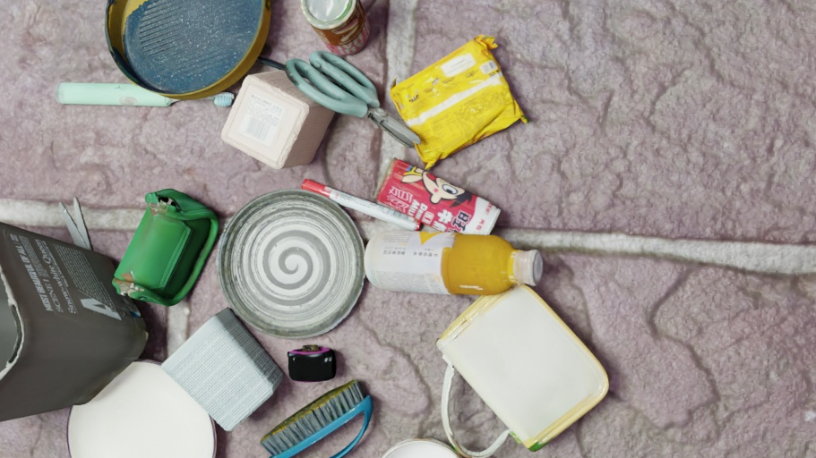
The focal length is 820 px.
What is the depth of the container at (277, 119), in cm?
91.3
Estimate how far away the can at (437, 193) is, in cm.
92.0
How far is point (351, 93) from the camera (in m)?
0.882
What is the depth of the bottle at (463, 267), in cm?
88.6
